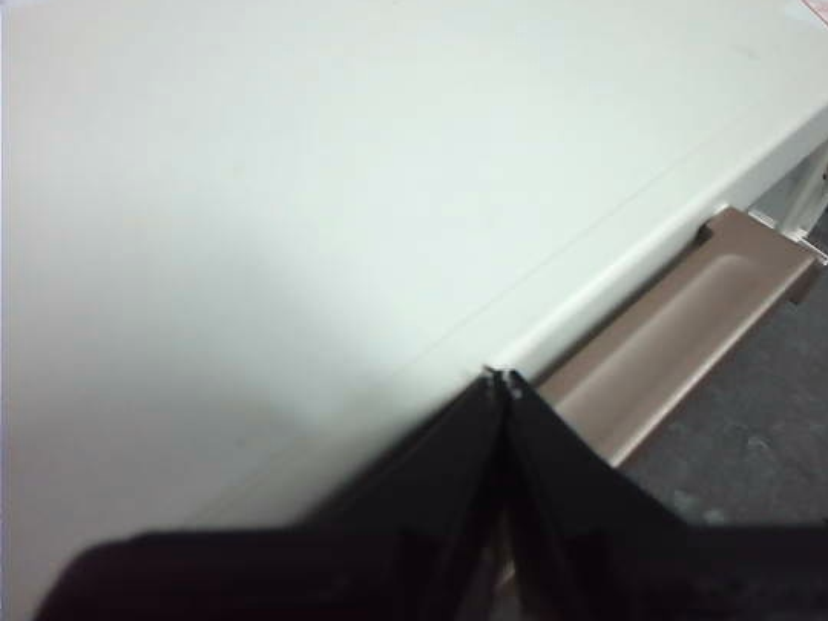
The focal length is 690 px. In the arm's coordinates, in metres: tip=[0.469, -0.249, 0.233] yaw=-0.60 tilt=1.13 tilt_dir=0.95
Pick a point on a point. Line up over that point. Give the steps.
Point: pixel (503, 384)
Going straight down, the gripper lands at: (506, 434)
Offset right in the image: about -0.001 m
Offset up in the image: about 0.004 m
Image right, in the arm's axes = (cos(yaw), sin(yaw)) = (cos(-0.60), sin(-0.60)) = (0.825, -0.565)
Image up, in the arm's axes = (-sin(yaw), cos(yaw)) = (0.565, 0.825)
Move = offset right * image right + offset up * image up = -0.001 * (0.825, -0.565) + 0.004 * (0.565, 0.825) = (0.001, 0.004) m
Target = tip + move = (0.469, -0.249) + (0.001, 0.004) = (0.470, -0.245) m
Length of the move = sqrt(0.001^2 + 0.004^2) = 0.004 m
Lined up to begin with (within 0.02 m)? 0.004 < 0.02, so yes
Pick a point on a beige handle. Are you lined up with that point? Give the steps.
Beige handle: pixel (675, 330)
Going straight down, the gripper lands at: (506, 434)
Offset right in the image: about 0.041 m
Offset up in the image: about 0.036 m
Image right, in the arm's axes = (cos(yaw), sin(yaw)) = (cos(-0.60), sin(-0.60)) = (0.825, -0.565)
Image up, in the arm's axes = (-sin(yaw), cos(yaw)) = (0.565, 0.825)
Move = offset right * image right + offset up * image up = 0.041 * (0.825, -0.565) + 0.036 * (0.565, 0.825) = (0.054, 0.007) m
Target = tip + move = (0.469, -0.249) + (0.054, 0.007) = (0.523, -0.242) m
Length of the move = sqrt(0.054^2 + 0.007^2) = 0.054 m
Lined up (within 0.02 m)? 0.054 >= 0.02, so no
